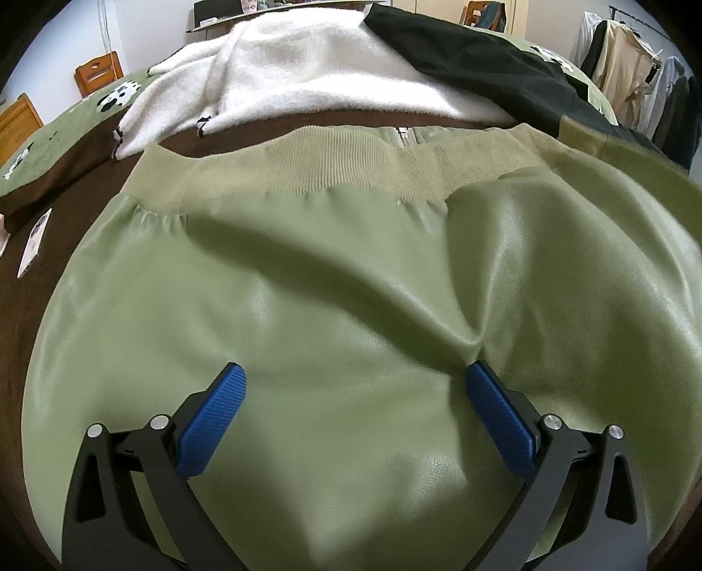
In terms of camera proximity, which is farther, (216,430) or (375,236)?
(375,236)

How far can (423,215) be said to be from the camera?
0.140 meters

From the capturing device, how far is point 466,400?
10.2 centimetres

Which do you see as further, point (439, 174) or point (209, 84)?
point (209, 84)

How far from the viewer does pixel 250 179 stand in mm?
149

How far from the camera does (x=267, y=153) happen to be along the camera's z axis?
0.524 ft

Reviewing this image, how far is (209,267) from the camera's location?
126mm

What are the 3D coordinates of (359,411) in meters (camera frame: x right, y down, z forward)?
(0.002, 0.048, 0.100)

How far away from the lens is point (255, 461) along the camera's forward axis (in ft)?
0.288

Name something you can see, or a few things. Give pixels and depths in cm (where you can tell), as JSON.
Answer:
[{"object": "white fluffy garment", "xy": [299, 75], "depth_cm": 27.9}, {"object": "black garment", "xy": [483, 62]}, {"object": "olive-green leather-look jacket", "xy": [351, 286], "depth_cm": 11.5}, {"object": "clothes rack", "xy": [636, 66]}, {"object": "brown bed cover", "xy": [26, 308]}]

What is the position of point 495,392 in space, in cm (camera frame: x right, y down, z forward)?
(5.2, 3.7, 8.4)

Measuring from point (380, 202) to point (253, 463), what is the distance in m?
0.138

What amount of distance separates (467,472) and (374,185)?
150mm

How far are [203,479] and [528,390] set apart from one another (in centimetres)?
14.6

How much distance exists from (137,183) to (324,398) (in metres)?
0.191

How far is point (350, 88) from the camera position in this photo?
27.2cm

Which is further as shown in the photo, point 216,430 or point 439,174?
point 439,174

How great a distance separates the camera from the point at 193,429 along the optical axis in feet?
0.208
